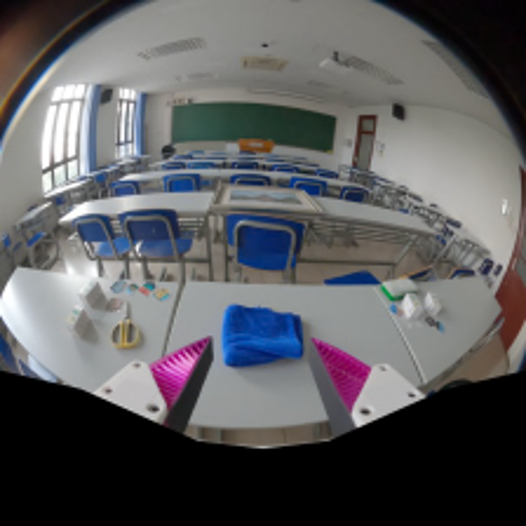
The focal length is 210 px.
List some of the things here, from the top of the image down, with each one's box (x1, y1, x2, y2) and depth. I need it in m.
- blue curtain: [134, 94, 146, 155]; 4.436 m
- green chalkboard: [171, 103, 336, 153]; 5.553 m
- brown door: [352, 115, 376, 171]; 4.672 m
- orange wooden podium: [237, 139, 275, 153]; 4.917 m
- blue chair: [162, 174, 202, 193]; 1.809 m
- blue chair: [230, 174, 272, 186]; 1.733 m
- blue chair: [289, 176, 326, 197]; 1.956 m
- blue chair: [110, 181, 141, 197]; 1.609 m
- framed picture: [211, 183, 322, 214]; 1.221 m
- blue chair: [340, 186, 371, 202]; 1.968 m
- blue chair: [117, 209, 193, 284]; 1.045 m
- blue chair: [225, 214, 305, 282]; 1.040 m
- blue chair: [73, 214, 132, 279]; 0.946 m
- blue chair: [324, 270, 380, 286]; 1.225 m
- yellow scissors: [113, 301, 141, 350]; 0.369 m
- blue towel: [223, 305, 303, 366]; 0.404 m

